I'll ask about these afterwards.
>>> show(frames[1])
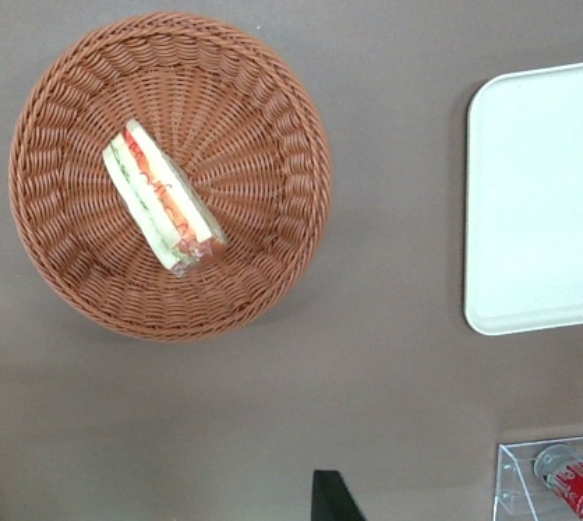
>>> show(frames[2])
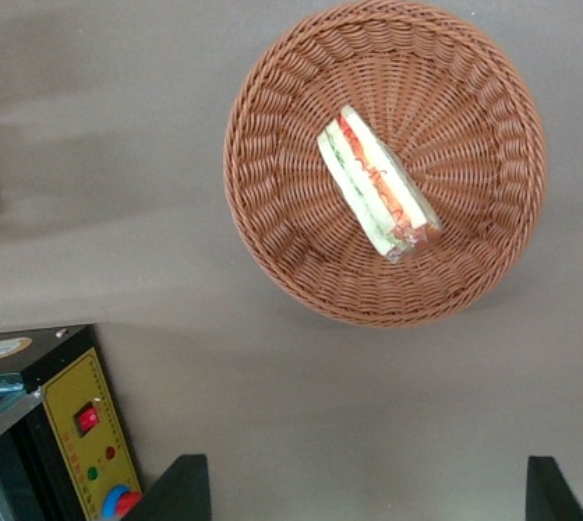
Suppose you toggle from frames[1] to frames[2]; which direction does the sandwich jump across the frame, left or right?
right

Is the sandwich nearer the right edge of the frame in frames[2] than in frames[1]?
yes

